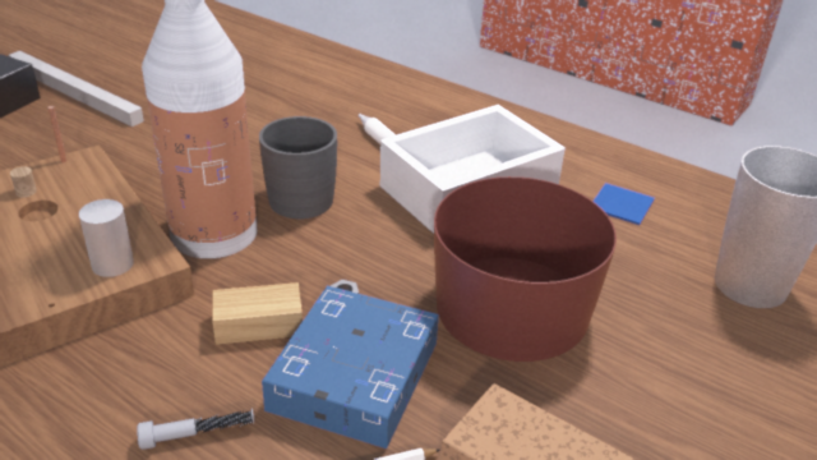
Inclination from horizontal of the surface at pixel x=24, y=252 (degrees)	0
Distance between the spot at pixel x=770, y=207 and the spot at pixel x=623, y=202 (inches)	7
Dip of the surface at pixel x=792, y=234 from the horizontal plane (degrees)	87
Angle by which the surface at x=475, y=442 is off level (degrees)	0
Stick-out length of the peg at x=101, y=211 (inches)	2
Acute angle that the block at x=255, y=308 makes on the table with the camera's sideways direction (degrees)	11
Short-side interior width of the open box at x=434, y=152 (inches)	3
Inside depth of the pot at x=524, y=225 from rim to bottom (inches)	3
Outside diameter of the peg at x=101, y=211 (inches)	1
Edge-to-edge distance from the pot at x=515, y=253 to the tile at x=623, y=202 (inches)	4
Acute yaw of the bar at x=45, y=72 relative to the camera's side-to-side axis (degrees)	37
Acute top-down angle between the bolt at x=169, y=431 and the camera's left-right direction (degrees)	15
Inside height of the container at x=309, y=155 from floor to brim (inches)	2
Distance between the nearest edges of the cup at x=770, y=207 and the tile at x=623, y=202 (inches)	3
